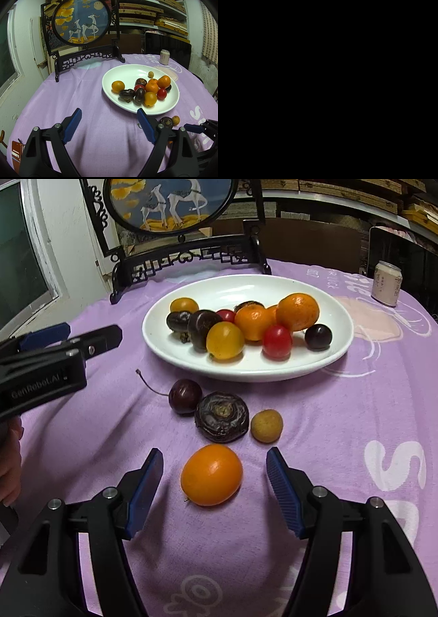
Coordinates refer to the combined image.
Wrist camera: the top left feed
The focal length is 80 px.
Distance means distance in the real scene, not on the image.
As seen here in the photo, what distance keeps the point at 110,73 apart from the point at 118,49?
0.756ft

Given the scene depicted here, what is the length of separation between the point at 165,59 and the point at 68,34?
562 mm

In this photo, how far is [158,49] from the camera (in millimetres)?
944

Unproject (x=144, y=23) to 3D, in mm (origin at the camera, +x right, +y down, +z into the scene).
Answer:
(496, -871, 834)

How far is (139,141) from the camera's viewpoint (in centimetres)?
13.6

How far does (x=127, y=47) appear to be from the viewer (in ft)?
3.437

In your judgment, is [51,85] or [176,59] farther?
[176,59]

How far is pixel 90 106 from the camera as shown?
0.220 meters

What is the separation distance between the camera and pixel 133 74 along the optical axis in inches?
13.06

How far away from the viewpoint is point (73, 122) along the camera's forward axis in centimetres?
8.2

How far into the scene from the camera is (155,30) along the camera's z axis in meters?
0.905

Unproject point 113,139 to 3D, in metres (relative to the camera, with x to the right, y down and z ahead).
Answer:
(0.008, 0.109, 0.146)

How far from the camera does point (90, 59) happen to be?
45.0 cm

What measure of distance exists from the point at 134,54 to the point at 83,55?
1.210 feet

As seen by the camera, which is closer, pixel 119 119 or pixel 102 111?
pixel 119 119

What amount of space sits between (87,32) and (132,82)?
32.7 cm

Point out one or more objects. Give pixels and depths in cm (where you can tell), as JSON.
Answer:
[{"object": "black-framed round deer screen", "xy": [82, 22], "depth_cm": 30.2}, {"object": "brown wallet", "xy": [16, 152]}, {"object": "drink can", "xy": [164, 57], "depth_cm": 40.7}, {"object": "white oval plate", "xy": [122, 73], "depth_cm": 32.7}]
